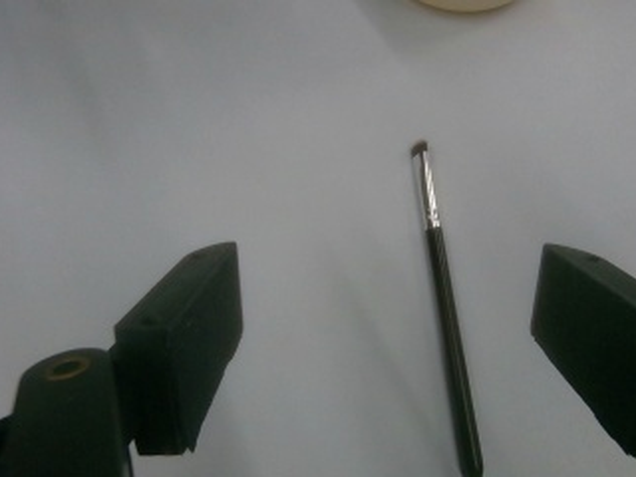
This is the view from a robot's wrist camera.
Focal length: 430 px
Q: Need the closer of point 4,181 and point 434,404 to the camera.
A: point 434,404
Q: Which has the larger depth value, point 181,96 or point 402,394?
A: point 181,96
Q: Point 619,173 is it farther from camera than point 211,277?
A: Yes
